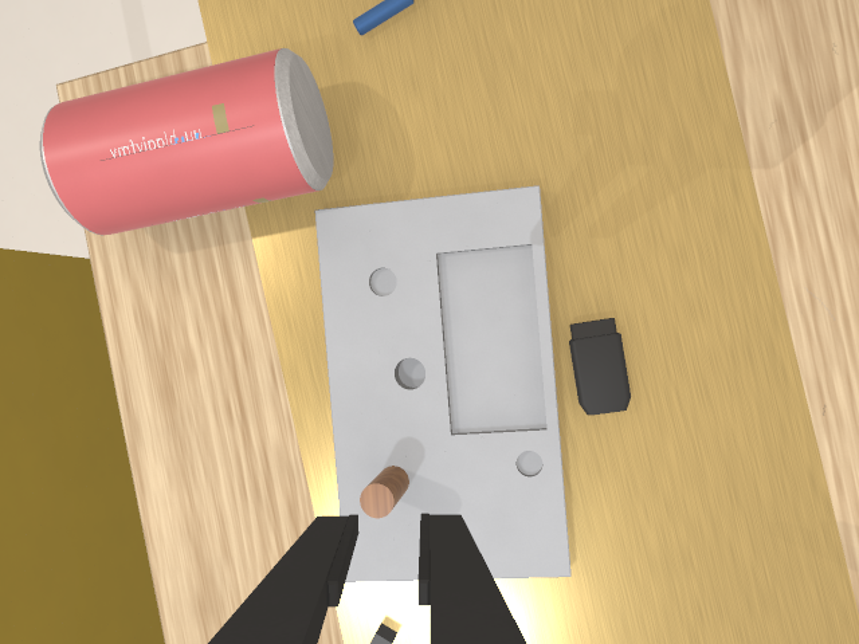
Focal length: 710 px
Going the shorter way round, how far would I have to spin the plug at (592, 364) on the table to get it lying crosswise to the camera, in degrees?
81 degrees.

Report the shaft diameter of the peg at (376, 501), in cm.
1.6 centimeters.

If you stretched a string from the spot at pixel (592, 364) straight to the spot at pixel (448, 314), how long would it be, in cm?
7.3 centimeters.

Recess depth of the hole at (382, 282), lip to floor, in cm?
0.4 centimeters.

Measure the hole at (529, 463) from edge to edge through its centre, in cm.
1.3 centimeters.

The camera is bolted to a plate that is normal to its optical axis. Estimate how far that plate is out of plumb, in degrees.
81 degrees.

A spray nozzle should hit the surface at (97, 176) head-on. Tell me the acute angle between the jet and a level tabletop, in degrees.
65 degrees.

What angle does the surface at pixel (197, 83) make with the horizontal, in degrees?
33 degrees.

